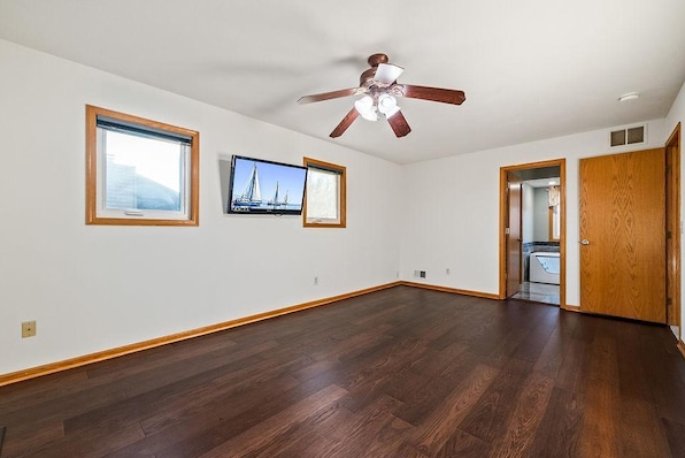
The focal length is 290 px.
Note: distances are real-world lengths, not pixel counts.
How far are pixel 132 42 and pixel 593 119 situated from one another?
470cm

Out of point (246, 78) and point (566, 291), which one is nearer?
point (246, 78)

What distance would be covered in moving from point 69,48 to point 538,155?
17.7 ft

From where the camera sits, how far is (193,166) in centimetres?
302

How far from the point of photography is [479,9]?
5.91 ft

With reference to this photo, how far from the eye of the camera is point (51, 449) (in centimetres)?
145

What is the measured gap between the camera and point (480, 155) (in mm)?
4960

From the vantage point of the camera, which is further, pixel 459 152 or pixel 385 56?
pixel 459 152

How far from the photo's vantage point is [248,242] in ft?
11.4

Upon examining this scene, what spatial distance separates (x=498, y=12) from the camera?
71.8 inches

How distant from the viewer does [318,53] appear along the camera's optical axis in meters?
2.22

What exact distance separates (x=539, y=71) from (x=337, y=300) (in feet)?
11.8

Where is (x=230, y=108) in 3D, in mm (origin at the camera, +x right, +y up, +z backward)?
(-1248, 1331, -3261)

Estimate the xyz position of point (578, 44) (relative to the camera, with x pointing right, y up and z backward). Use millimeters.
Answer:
(1675, 1309, -2131)

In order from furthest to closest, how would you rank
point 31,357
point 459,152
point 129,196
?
1. point 459,152
2. point 129,196
3. point 31,357

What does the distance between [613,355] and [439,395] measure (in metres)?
1.87

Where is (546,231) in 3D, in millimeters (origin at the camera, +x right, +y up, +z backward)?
(5418, -83, -7923)

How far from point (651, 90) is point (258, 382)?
430 cm

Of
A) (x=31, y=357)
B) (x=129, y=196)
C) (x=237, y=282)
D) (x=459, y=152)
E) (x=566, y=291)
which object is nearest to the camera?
(x=31, y=357)

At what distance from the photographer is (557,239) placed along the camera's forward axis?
7554 mm

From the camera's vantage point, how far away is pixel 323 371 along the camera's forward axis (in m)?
2.27

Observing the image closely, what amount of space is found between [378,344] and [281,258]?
1.69m
